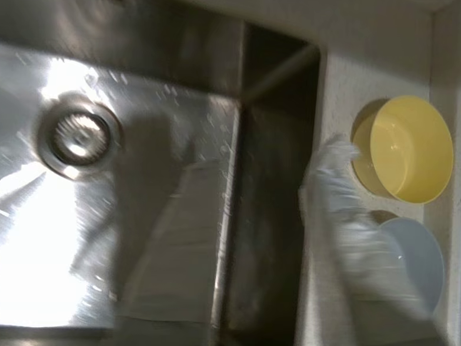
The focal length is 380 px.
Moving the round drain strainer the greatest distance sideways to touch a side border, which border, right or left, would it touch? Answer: Right.
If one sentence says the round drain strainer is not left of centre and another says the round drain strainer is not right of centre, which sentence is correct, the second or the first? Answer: The second.
